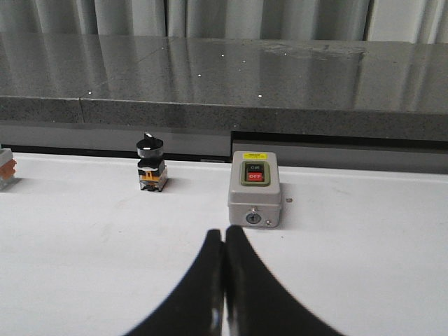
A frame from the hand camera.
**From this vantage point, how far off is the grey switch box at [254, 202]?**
~0.381 meters

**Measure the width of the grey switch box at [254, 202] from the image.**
~0.056 meters

